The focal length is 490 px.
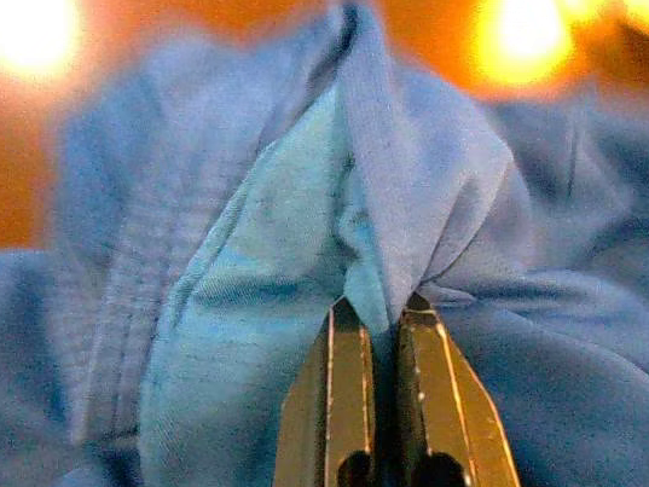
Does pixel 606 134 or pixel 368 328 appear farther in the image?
pixel 606 134

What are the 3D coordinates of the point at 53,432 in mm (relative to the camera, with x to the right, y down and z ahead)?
(-60, 42, 110)

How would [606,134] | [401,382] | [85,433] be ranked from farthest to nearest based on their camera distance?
[606,134], [85,433], [401,382]

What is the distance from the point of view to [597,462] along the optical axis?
95mm

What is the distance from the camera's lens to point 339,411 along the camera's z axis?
0.068 meters

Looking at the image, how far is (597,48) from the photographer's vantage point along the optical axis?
215 millimetres

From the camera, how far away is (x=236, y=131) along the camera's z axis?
121 millimetres

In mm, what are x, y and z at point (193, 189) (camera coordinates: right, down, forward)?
(-31, -13, 117)

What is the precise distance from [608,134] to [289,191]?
0.119 meters

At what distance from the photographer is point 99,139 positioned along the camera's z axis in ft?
0.422

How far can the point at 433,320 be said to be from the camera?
0.083m

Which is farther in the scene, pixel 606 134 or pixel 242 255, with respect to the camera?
pixel 606 134

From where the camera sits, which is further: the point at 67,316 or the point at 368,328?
the point at 67,316

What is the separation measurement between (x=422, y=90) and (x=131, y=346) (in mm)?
92

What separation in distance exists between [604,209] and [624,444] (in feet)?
0.278

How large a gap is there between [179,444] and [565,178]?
13.3 cm

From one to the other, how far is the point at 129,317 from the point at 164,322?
0.011m

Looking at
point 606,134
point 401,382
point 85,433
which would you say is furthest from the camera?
point 606,134

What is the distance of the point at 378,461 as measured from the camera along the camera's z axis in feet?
0.236

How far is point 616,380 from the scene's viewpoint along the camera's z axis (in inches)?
3.92

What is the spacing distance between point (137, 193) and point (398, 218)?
0.211 ft

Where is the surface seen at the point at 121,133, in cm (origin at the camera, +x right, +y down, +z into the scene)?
(-5.2, -2.8, 12.8)

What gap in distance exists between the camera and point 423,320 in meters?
0.083
